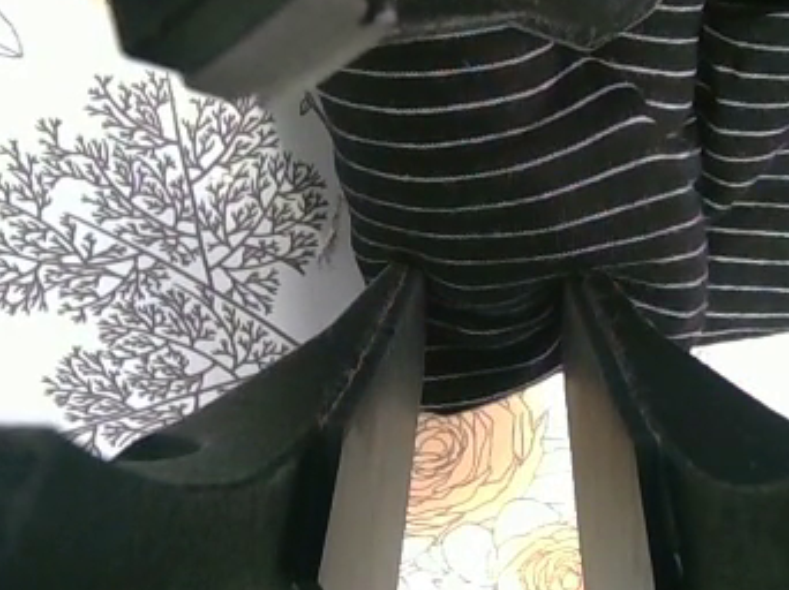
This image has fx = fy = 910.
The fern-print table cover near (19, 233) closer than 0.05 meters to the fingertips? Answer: nope
